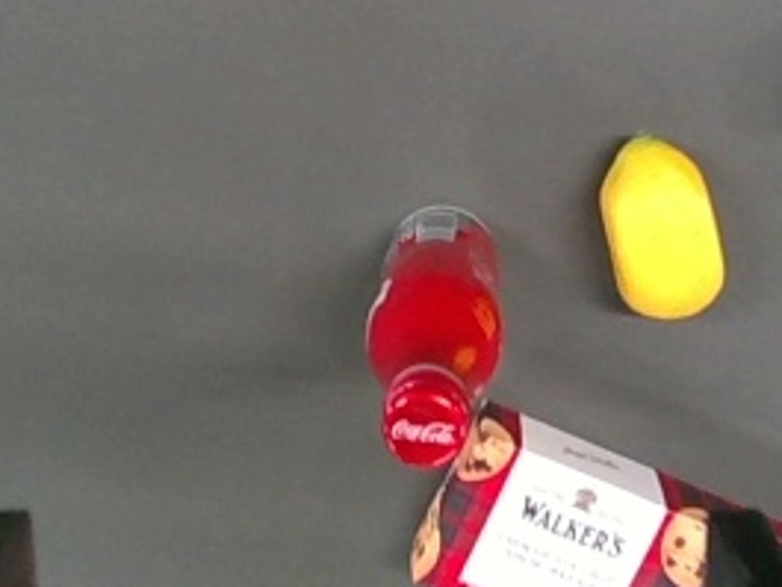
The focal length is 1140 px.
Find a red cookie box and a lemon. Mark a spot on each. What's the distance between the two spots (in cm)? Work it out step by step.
Red cookie box: at (668, 558), depth: about 50.7 cm
Lemon: at (659, 231), depth: about 48.9 cm
Difference in the image plane: about 14.8 cm
Depth difference = 50.7 - 48.9 = 1.8 cm
Total distance = sqrt(difference in the image plane^2 + depth difference^2) = sqrt(14.8^2 + 1.8^2) = 14.9 cm
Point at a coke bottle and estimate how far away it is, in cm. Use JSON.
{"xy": [432, 325], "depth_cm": 40.1}
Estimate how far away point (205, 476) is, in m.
0.572
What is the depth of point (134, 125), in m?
0.539
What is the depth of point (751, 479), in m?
0.562
